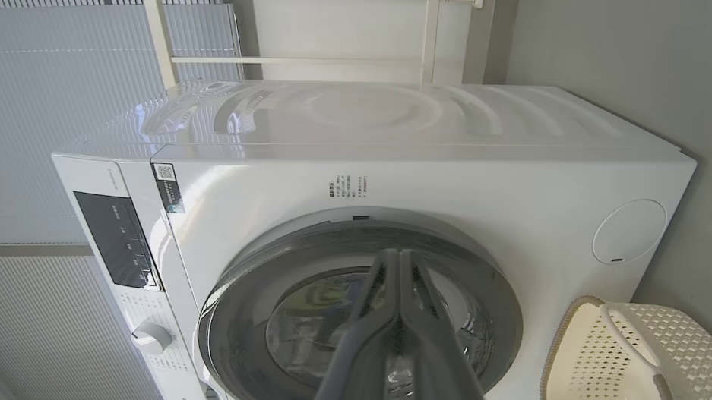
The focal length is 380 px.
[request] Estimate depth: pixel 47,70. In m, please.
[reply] 1.190
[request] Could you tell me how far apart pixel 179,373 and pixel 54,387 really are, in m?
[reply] 1.922
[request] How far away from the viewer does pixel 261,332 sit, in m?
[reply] 0.550
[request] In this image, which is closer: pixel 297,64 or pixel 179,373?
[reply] pixel 179,373
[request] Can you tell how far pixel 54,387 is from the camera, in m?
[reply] 1.935
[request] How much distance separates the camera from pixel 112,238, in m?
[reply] 0.494
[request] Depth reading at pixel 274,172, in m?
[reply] 0.432
